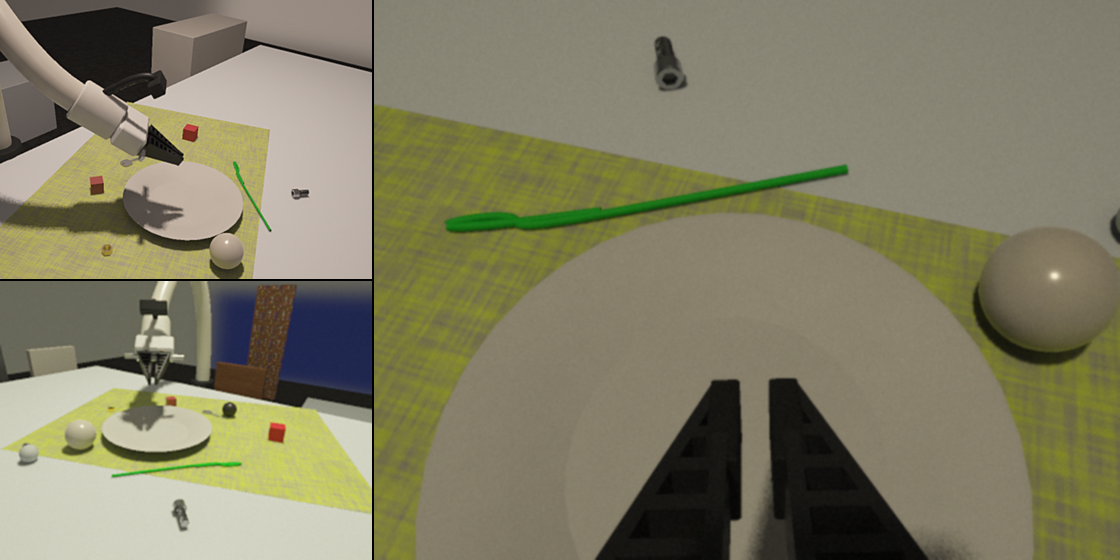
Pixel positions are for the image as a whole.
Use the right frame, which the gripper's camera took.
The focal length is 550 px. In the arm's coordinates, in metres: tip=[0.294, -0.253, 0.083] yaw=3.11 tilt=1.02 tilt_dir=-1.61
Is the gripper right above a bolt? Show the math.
Bolt: pixel (667, 65)
Going straight down, the gripper lands at: (755, 488)
Offset right in the picture ≈ -0.048 m
Offset up in the picture ≈ 0.252 m
Picture right, in the arm's axes = (cos(yaw), sin(yaw)) = (cos(3.11), sin(3.11)) = (-1.000, 0.032)
Picture up, in the arm's axes = (-sin(yaw), cos(yaw)) = (-0.032, -1.000)
Move = offset right * picture right + offset up * picture up = -0.048 * (-1.000, 0.032) + 0.252 * (-0.032, -1.000) = (0.040, -0.254) m
New position = tip + move = (0.294, -0.253) + (0.040, -0.254) = (0.334, -0.507) m
Distance to move = sqrt(0.040^2 + (-0.254)^2) = 0.257 m
Lined up (within 0.02 m)? 0.257 >= 0.02, so no
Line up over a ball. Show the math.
Ball: pixel (1051, 288)
Going straight down, the gripper lands at: (755, 488)
Offset right in the picture ≈ 0.123 m
Offset up in the picture ≈ 0.066 m
Picture right, in the arm's axes = (cos(yaw), sin(yaw)) = (cos(3.11), sin(3.11)) = (-1.000, 0.032)
Picture up, in the arm's axes = (-sin(yaw), cos(yaw)) = (-0.032, -1.000)
Move = offset right * picture right + offset up * picture up = 0.123 * (-1.000, 0.032) + 0.066 * (-0.032, -1.000) = (-0.125, -0.062) m
New position = tip + move = (0.294, -0.253) + (-0.125, -0.062) = (0.169, -0.315) m
Distance to move = sqrt((-0.125)^2 + (-0.062)^2) = 0.140 m
Lined up before the move (within 0.02 m)? 0.140 >= 0.02, so no
